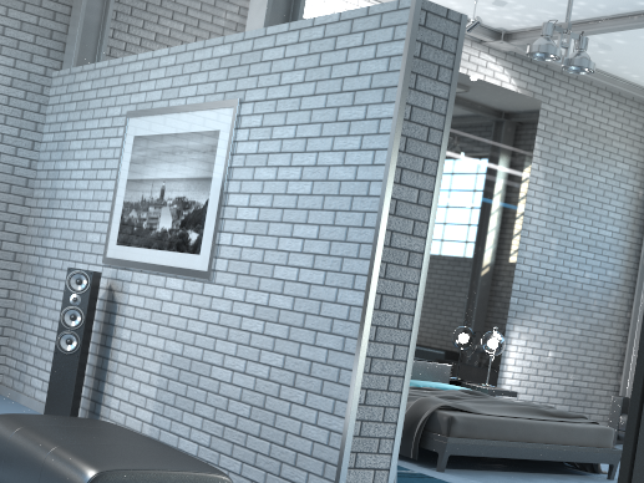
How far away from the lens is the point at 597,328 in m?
12.3

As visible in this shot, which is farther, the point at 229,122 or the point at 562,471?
the point at 562,471

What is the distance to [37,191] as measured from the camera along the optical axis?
860cm

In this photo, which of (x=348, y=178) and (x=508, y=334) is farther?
(x=508, y=334)

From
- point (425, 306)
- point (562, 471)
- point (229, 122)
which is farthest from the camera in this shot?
point (425, 306)

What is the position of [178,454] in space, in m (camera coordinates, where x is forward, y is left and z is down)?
(4.70, 0.61, 0.91)

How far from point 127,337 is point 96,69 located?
2160mm

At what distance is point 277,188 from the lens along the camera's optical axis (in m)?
5.71

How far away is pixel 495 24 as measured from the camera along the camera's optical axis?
10.7 metres

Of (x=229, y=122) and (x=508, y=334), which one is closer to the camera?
(x=229, y=122)

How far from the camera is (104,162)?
7.63 m

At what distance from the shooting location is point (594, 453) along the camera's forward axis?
868cm

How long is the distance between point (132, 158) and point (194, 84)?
2.65 feet

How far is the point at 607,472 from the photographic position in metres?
9.22

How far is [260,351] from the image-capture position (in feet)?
18.3

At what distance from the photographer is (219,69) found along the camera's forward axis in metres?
6.45

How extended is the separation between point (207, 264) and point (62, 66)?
318 cm

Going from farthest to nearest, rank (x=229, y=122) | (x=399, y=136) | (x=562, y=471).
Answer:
(x=562, y=471), (x=229, y=122), (x=399, y=136)

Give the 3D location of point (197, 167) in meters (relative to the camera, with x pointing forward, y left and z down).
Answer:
(6.45, 0.71, -0.42)

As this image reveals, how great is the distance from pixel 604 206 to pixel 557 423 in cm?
431

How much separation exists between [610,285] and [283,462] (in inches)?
312

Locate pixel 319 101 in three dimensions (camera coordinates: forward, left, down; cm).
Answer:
(551, 1, -69)

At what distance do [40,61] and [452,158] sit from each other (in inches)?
160
